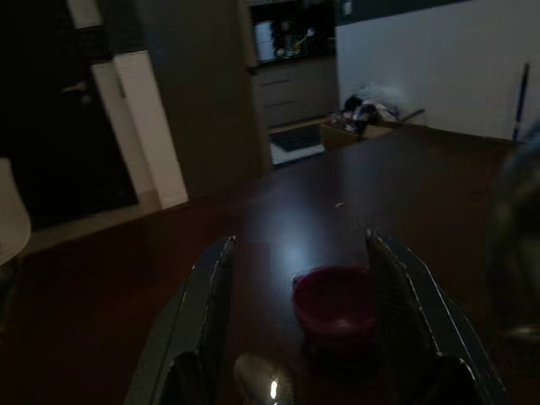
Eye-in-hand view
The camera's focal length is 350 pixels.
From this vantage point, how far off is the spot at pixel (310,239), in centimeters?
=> 49.9 centimeters from the camera.
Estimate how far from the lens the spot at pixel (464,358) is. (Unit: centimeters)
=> It's roughly 6.6 centimeters from the lens.
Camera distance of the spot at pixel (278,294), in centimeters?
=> Close to 39.1 centimeters.
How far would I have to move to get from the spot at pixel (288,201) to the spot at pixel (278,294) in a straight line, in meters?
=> That's roughly 0.271 meters.
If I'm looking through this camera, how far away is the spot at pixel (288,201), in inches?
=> Roughly 25.2 inches from the viewpoint.
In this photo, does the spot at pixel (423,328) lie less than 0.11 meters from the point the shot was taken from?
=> yes
